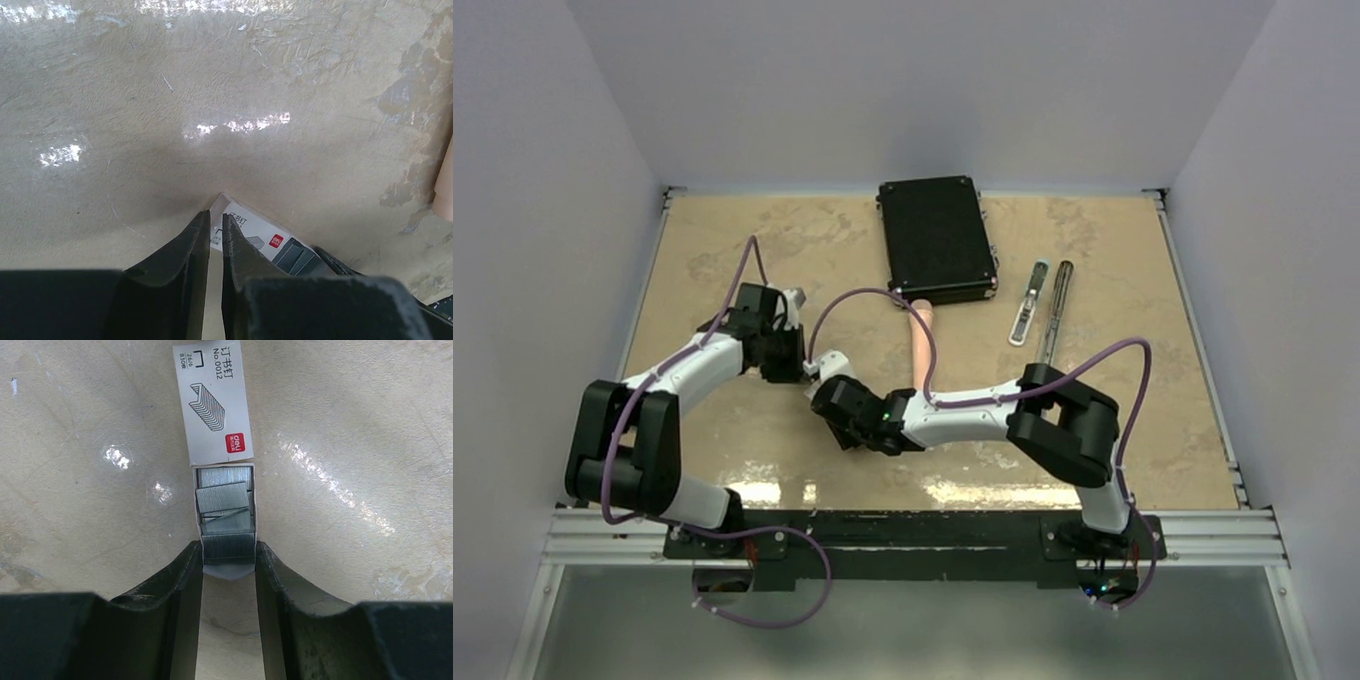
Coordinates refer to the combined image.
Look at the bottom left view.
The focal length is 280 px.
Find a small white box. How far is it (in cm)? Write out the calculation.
Location: (213, 399)
Edge pixels: (182, 405), (246, 397)
Apparent span = √((246 − 182)² + (405 − 397)²) = 64 px
Actual span ≈ 3.0 cm
Depth = focal length × actual span ÷ apparent span = 280 × 3.0 ÷ 64 = 13.1 cm
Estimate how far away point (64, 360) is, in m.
0.142
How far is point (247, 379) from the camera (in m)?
0.139
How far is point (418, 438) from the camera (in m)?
0.139
